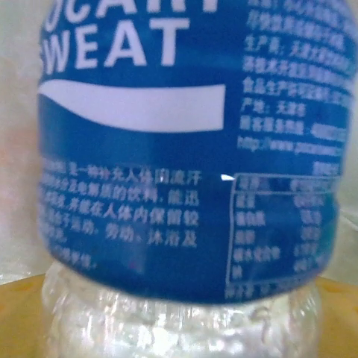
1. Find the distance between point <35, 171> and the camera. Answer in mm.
Approximately 97 millimetres.
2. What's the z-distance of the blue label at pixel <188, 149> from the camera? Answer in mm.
Close to 57 millimetres.
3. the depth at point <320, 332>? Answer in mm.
It's about 75 millimetres away.
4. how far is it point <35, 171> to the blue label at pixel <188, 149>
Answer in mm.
64 millimetres
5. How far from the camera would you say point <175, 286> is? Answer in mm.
That's 60 millimetres.
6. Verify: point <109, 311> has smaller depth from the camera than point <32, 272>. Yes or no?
Yes
